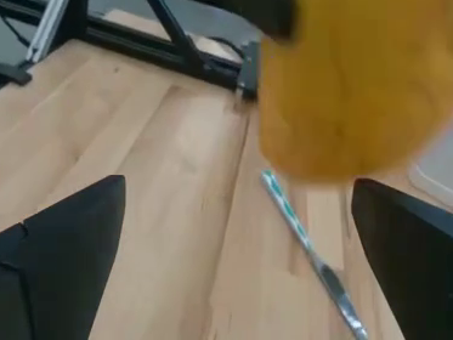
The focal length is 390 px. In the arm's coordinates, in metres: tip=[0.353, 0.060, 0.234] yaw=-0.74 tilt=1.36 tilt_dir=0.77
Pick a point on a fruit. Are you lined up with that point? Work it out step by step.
Fruit: pixel (383, 38)
Where the gripper would land if lowered straight down: (247, 190)
Offset right in the image ≈ 0.016 m
Offset up in the image ≈ -0.001 m
Image right, in the arm's axes = (cos(yaw), sin(yaw)) = (cos(-0.74), sin(-0.74)) = (0.738, -0.674)
Image up, in the arm's axes = (-sin(yaw), cos(yaw)) = (0.674, 0.738)
Move = offset right × image right + offset up × image up = 0.016 × (0.738, -0.674) + (-0.001) × (0.674, 0.738) = (0.011, -0.012) m
Goal = tip + move = (0.353, 0.060) + (0.011, -0.012) = (0.364, 0.048) m
Length of the move = √(0.011² + (-0.012)²) = 0.016 m
Lined up (within 0.02 m)? 0.016 < 0.02, so yes
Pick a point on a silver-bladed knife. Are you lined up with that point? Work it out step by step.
Silver-bladed knife: pixel (310, 256)
Where the gripper would land if lowered straight down: (247, 190)
Offset right in the image ≈ 0.164 m
Offset up in the image ≈ 0.193 m, ignoring height (the point only appears below the landing spot because of the viewpoint)
Image right, in the arm's axes = (cos(yaw), sin(yaw)) = (cos(-0.74), sin(-0.74)) = (0.738, -0.674)
Image up, in the arm's axes = (-sin(yaw), cos(yaw)) = (0.674, 0.738)
Move = offset right × image right + offset up × image up = 0.164 × (0.738, -0.674) + 0.193 × (0.674, 0.738) = (0.251, 0.032) m
Goal = tip + move = (0.353, 0.060) + (0.251, 0.032) = (0.604, 0.092) m
Length of the move = √(0.251² + 0.032²) = 0.253 m
Lined up (within 0.02 m)? 0.253 ≥ 0.02, so no
